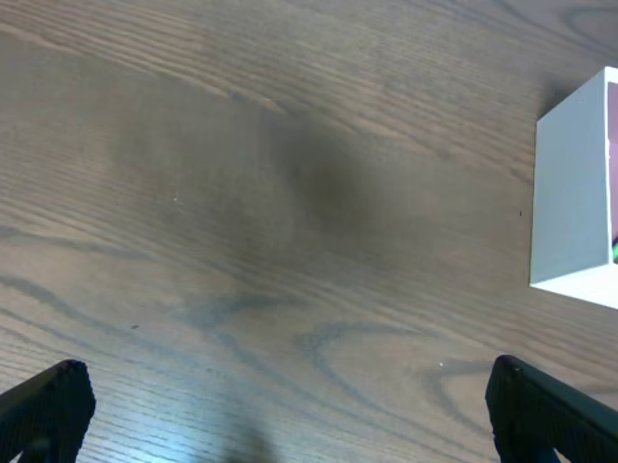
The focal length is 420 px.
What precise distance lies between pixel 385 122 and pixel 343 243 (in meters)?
0.141

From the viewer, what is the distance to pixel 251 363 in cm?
34.7

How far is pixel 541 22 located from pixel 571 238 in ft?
0.981

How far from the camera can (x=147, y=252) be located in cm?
35.8

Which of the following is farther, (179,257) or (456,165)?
(456,165)

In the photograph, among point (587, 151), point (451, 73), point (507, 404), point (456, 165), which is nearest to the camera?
point (507, 404)

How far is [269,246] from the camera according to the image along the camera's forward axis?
37.9 cm

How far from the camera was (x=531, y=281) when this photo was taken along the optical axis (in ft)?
1.364

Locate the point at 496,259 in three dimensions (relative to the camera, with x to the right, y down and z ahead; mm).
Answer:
(180, 27, 415)

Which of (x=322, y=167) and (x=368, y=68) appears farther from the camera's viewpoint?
(x=368, y=68)

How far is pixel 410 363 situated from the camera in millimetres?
371

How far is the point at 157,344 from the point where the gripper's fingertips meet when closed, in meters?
0.276

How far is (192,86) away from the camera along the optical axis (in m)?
0.414

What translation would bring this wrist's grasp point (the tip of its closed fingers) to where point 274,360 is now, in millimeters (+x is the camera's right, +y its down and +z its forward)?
(-22, 75, 256)

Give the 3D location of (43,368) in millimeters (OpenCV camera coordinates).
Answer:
(-211, 109, 316)

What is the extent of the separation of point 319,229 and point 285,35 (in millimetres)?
223

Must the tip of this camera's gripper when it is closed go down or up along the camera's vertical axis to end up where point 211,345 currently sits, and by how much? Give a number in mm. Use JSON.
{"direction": "down", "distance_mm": 62}

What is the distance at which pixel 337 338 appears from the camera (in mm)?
366

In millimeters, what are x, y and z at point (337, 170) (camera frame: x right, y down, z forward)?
(28, -60, 414)

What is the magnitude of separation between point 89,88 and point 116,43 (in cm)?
5.9

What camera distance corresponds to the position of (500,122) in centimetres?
46.5

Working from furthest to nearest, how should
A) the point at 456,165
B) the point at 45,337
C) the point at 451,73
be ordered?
the point at 451,73 → the point at 456,165 → the point at 45,337

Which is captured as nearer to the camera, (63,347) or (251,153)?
(63,347)

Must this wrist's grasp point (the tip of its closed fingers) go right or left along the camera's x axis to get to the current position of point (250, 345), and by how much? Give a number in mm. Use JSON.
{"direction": "left", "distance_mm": 43}

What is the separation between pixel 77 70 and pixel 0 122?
0.288 feet

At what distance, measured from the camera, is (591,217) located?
363mm

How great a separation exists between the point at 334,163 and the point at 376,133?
2.34 inches
